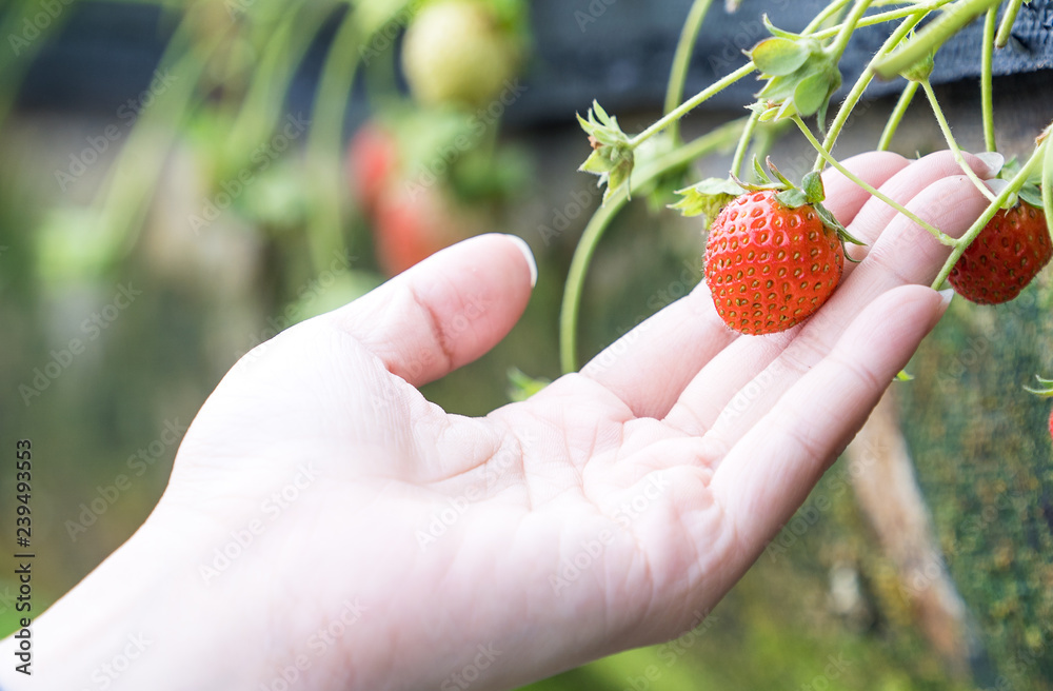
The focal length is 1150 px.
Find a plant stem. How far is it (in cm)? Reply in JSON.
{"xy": [603, 223], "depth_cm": 23.7}
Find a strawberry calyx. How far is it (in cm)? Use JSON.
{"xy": [799, 196], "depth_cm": 18.2}
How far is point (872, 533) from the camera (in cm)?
28.7
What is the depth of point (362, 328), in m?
0.21
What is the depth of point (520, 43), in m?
0.35
